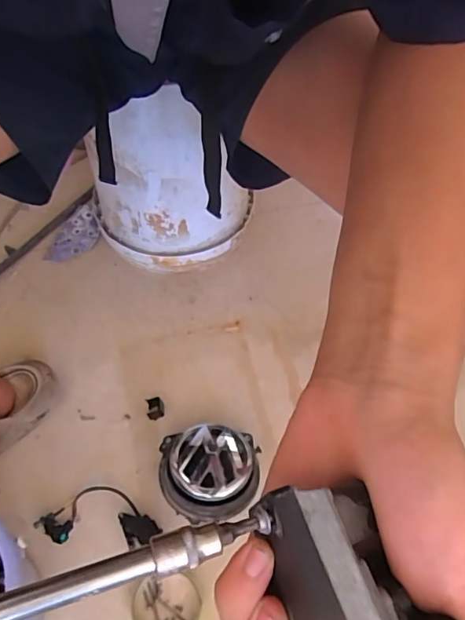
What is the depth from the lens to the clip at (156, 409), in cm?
74.5
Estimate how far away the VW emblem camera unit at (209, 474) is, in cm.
66.1
